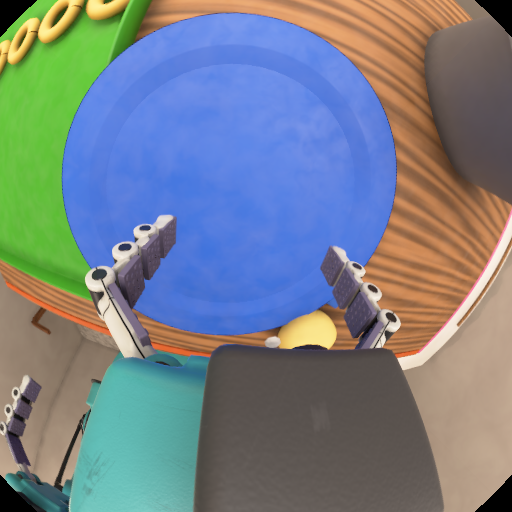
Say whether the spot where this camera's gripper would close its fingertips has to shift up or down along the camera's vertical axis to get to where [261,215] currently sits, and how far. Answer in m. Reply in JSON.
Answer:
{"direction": "up", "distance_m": 0.048}

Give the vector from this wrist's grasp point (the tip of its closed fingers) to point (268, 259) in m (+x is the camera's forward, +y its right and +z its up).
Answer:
(0.176, 0.022, -0.015)

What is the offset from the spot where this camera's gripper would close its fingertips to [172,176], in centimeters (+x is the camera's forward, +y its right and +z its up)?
(8.8, -10.8, 9.5)

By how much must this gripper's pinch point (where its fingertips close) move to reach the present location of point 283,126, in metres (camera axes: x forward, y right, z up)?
(0.074, 0.037, 0.157)

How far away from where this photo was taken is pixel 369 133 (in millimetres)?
225

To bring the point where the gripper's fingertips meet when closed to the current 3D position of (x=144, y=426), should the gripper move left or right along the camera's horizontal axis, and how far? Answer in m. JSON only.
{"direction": "left", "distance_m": 0.019}

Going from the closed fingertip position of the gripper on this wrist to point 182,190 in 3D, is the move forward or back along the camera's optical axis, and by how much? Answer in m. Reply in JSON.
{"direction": "forward", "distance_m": 0.100}

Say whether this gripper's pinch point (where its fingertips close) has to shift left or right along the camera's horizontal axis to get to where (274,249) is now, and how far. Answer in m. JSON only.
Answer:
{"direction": "right", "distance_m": 0.031}

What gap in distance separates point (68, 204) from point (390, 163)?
0.507 m

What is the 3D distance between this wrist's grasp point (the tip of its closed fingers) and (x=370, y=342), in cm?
10.4

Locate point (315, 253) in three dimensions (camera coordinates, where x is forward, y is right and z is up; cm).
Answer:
(33.3, 10.0, 0.4)

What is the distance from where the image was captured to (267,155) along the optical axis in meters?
0.242

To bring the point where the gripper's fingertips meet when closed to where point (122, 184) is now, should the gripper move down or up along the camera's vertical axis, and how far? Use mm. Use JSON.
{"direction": "up", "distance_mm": 90}

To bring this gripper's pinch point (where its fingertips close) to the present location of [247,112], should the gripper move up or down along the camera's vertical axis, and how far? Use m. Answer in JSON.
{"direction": "up", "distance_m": 0.169}

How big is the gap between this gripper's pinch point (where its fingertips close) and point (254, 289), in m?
0.216

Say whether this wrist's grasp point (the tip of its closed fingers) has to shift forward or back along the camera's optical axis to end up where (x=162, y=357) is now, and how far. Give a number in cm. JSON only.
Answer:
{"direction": "back", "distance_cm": 9.9}

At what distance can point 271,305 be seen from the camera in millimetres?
371

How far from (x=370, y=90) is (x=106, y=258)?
47.9 centimetres

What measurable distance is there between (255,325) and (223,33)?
0.482m

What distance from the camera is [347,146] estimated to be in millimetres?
243
